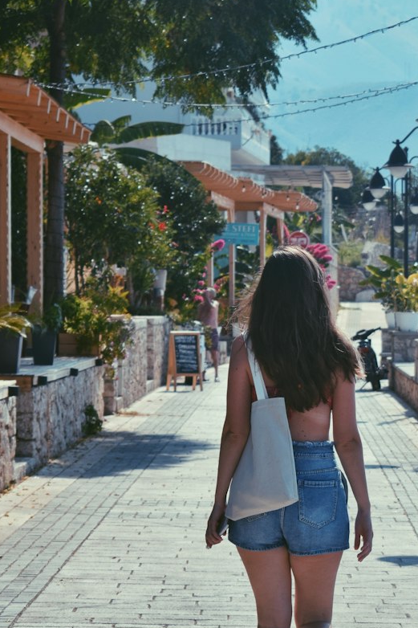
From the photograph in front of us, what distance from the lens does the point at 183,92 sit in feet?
80.2

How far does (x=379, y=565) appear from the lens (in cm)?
951

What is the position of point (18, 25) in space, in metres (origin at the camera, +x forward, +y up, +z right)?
(23.07, 4.49, -2.96)

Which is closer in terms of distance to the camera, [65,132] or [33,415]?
[33,415]

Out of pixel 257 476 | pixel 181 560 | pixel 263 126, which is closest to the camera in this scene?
pixel 257 476

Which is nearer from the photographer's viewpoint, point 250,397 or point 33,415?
point 250,397

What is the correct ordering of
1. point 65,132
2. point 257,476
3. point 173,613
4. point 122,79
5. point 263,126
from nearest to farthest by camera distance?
point 257,476, point 173,613, point 65,132, point 122,79, point 263,126

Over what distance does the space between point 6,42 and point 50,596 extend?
16.3 metres

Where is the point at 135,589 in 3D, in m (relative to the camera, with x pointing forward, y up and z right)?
(8.52, -1.60, -0.43)

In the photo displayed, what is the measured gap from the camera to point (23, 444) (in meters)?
14.4

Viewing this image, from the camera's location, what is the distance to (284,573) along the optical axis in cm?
513

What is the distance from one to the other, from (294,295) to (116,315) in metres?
16.5

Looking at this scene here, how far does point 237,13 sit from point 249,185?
49.0ft

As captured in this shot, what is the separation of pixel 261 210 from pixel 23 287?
18.9 meters

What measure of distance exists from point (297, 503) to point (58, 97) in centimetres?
1721

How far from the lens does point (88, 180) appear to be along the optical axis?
84.3 ft

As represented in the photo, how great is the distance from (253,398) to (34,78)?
21.7 metres

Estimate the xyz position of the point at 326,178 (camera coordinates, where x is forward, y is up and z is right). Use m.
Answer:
(59.05, 5.43, 4.71)

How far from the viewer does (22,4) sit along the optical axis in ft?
73.2

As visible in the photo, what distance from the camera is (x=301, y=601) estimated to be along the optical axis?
5.18 meters

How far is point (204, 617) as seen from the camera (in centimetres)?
776

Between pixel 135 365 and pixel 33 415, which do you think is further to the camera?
pixel 135 365

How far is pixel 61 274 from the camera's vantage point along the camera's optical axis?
21476 millimetres
